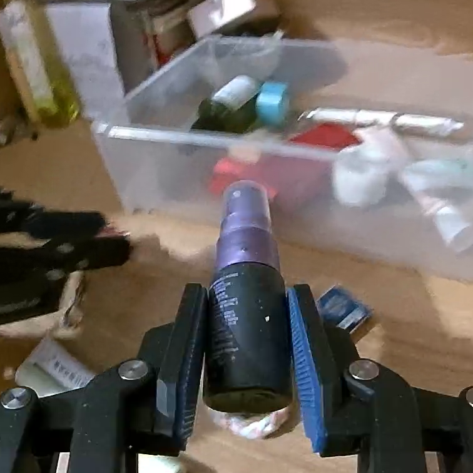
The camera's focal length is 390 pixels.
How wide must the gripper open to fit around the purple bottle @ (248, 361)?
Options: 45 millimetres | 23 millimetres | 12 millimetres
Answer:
23 millimetres
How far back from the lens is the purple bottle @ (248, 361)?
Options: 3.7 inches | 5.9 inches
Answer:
3.7 inches
